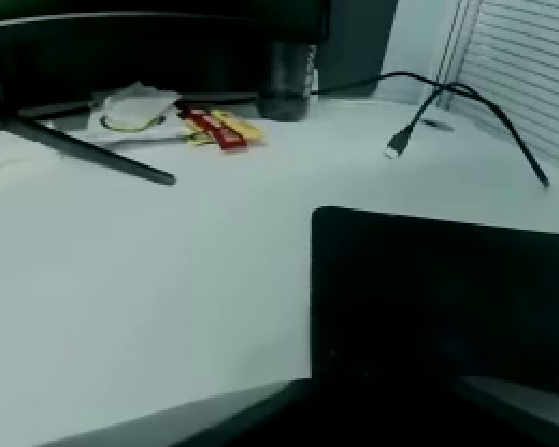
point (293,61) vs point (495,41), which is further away point (495,41)
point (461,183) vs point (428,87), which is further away point (428,87)
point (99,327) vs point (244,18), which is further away point (244,18)
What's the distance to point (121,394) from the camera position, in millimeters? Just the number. 121
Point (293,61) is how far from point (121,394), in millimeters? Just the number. 360
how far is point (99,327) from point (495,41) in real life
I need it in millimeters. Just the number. 740
